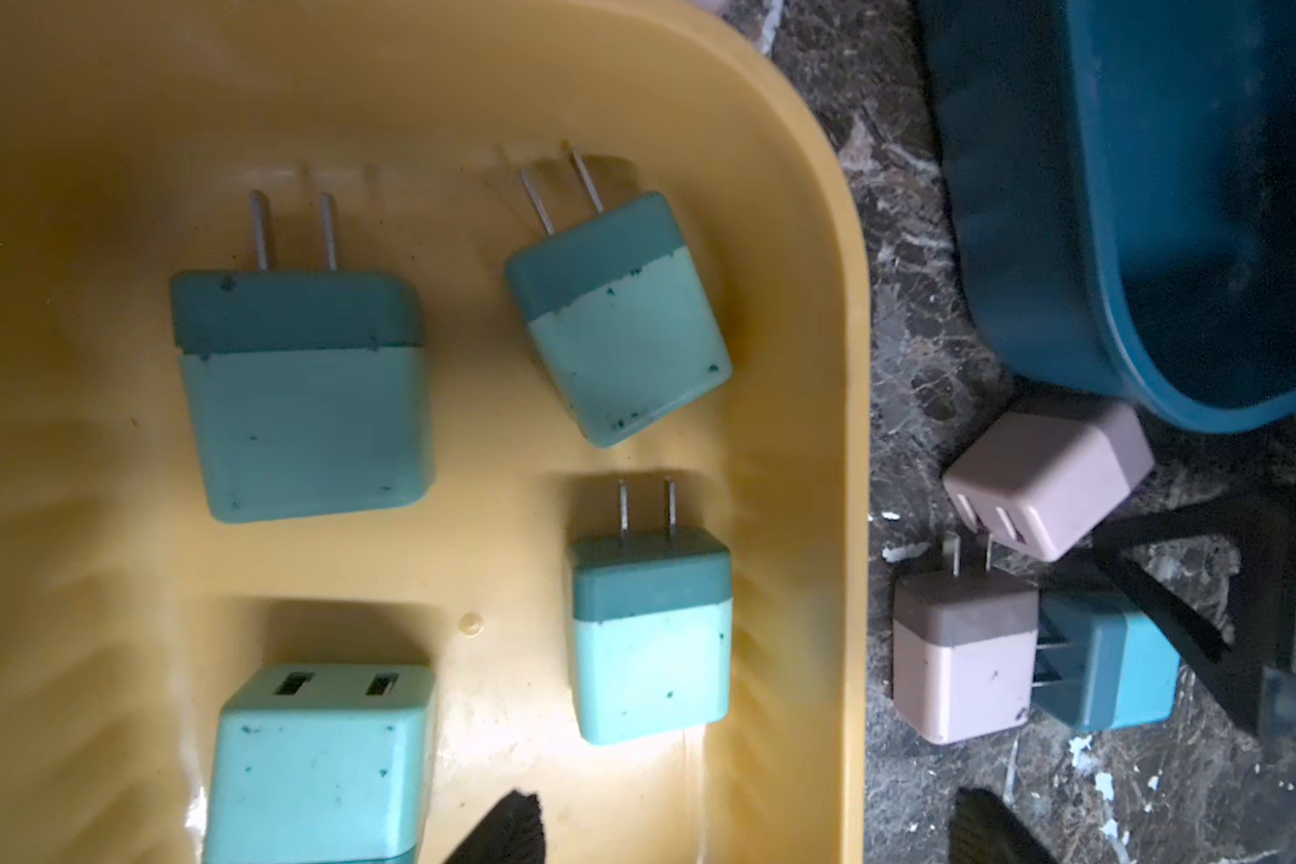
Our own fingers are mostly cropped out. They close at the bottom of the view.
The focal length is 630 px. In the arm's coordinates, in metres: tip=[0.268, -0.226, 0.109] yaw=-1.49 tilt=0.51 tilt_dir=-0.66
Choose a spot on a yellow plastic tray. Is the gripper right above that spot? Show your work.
Yellow plastic tray: pixel (104, 73)
Going straight down, the gripper lands at: (650, 655)
Offset right in the image ≈ -0.093 m
Offset up in the image ≈ 0.113 m
Image right, in the arm's axes = (cos(yaw), sin(yaw)) = (cos(-1.49), sin(-1.49)) = (0.081, -0.997)
Image up, in the arm's axes = (-sin(yaw), cos(yaw)) = (0.997, 0.081)
Move = offset right · image right + offset up · image up = -0.093 · (0.081, -0.997) + 0.113 · (0.997, 0.081) = (0.105, 0.102) m
Goal = tip + move = (0.268, -0.226) + (0.105, 0.102) = (0.373, -0.124) m
Distance to move = √(0.105² + 0.102²) = 0.146 m
Lined up (within 0.02 m)? 0.146 ≥ 0.02, so no
